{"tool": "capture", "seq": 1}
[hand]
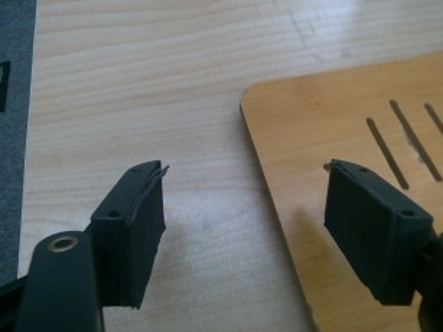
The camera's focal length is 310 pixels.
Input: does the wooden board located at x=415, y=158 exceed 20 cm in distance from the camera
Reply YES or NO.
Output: NO.
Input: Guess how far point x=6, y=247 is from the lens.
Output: 73.8 cm.
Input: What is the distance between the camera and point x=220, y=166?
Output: 13.8 cm.
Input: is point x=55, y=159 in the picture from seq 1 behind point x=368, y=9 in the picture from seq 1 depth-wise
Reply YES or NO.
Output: NO.
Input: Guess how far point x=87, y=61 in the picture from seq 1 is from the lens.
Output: 16.2 cm.
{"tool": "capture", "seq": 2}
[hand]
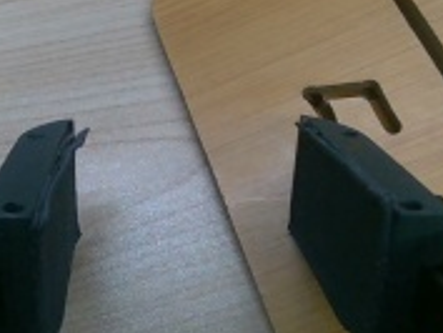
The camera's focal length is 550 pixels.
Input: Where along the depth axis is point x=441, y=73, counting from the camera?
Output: 10.9 cm.
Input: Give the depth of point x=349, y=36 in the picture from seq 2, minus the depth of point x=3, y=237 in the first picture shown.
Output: -63.4 cm.
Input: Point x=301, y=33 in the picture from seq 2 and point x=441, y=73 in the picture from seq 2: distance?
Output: 2.7 cm.
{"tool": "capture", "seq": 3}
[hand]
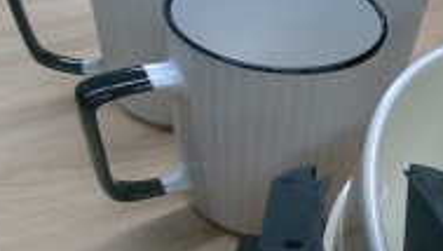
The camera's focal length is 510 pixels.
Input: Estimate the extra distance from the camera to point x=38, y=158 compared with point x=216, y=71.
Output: 9.9 cm.
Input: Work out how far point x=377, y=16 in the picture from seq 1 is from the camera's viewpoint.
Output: 18.9 cm.
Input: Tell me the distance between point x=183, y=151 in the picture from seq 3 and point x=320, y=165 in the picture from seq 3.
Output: 5.8 cm.
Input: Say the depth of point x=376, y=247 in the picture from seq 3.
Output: 7.6 cm.
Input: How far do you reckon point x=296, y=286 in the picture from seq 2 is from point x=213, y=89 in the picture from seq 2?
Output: 4.7 cm.
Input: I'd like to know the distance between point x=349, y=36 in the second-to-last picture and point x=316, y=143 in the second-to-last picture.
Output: 3.3 cm.
